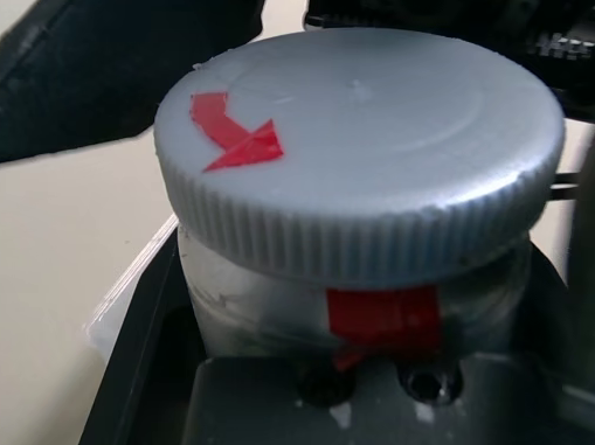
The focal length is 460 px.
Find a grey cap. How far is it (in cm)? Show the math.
Position in the image: (338, 158)
Opposite edges: (159, 158), (558, 158)
Size in the image = 558 - 159 = 399 px
Physical size ~ 5.4 cm
Distance = focal length * physical size / size in the image = 460 * 5.4 / 399 = 6.2 cm
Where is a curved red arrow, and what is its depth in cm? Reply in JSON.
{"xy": [247, 148], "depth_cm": 6.3}
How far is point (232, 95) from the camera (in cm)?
7.4
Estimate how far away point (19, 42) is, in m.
0.069
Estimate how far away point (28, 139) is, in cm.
7.4
